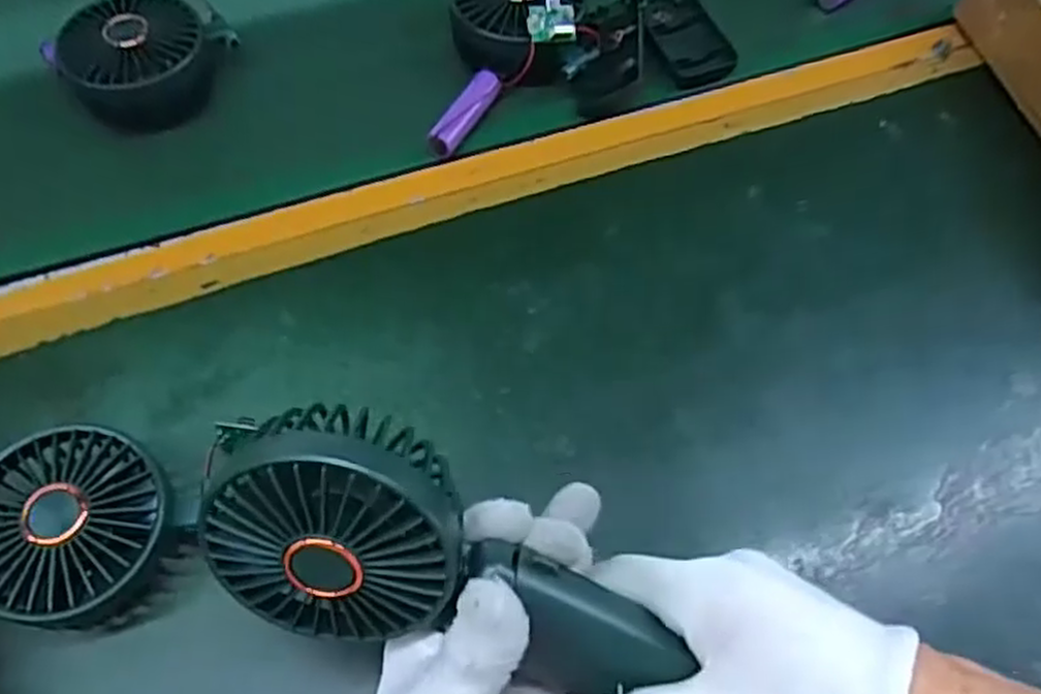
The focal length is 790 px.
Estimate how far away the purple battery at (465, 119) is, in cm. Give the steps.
Edge pixels: (496, 74), (434, 151)
Real span ≈ 6.2 cm
Span in the image = √((496 − 434)² + (151 − 74)²) = 99 px
Depth = focal length × real span ÷ span in the image = 790 × 6.2 ÷ 99 = 49.5 cm
